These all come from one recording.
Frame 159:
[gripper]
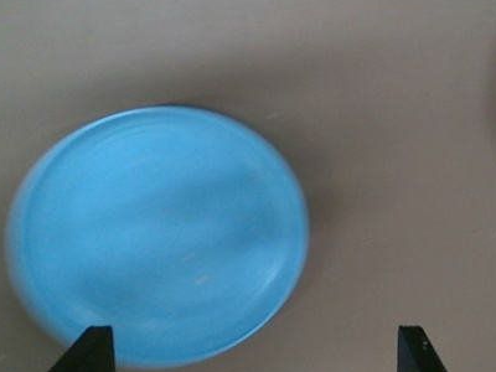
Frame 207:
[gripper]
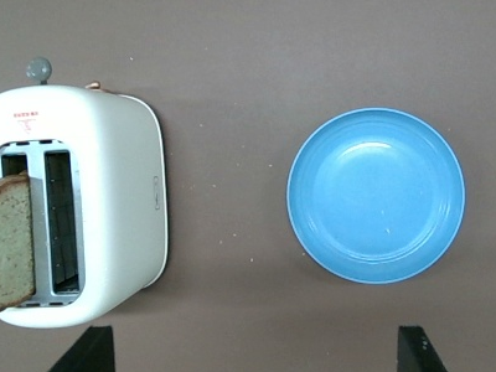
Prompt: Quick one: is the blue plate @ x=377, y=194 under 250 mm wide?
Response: Yep

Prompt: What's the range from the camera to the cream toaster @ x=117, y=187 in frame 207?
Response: 449 mm

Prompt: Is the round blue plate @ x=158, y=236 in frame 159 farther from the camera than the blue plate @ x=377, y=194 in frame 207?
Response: Nope

